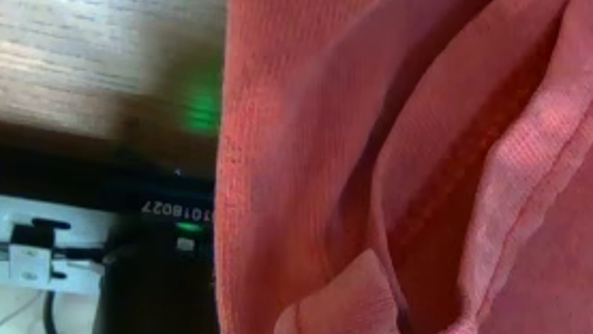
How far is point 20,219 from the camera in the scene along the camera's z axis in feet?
0.95

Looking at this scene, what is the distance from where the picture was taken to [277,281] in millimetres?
127

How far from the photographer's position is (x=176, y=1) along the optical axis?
0.795 ft

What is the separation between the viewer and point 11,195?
283 millimetres

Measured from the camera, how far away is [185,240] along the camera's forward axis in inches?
11.82

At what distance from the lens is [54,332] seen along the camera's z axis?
31.1 centimetres

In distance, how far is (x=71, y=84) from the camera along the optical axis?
271mm

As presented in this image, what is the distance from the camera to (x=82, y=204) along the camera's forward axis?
0.29 m

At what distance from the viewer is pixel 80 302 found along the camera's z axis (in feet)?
0.98

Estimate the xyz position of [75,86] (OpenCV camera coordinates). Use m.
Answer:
(-0.086, -0.032, 0.272)
